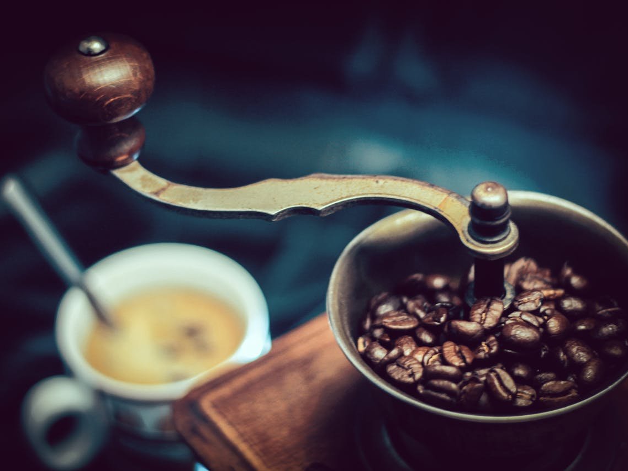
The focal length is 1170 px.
Question: What distance is the espresso in cup seen at (164, 336) from the camera at in metres? Roughly is fine.
Answer: 0.45

Question: What distance is the cup rim seen at (167, 255) from the camera at in metres? Roughly is fine.
Answer: 0.45

Question: What distance is the white espresso cup seen at (117, 396) from the camera at in metres? Roughly is fine.
Answer: 0.41

Question: What distance is the surface at (548, 277) from the camera at in metres? Roughly is fine.
Answer: 0.32

Question: What distance is the surface at (0, 140) from the camera at in metres? Roughly is fine.
Answer: 0.46

Question: What distance is the surface at (525, 344) from the camera at in metres? Roughly is fine.
Answer: 0.29

Question: what is distance of the surface at (383, 238) to the camera
Answer in metres. Roughly is fine.
Answer: 0.32

Question: How far is the white espresso cup seen at (117, 396) to the cup rim seen at (167, 255) in metres? Roughly is fine.
Answer: 0.06

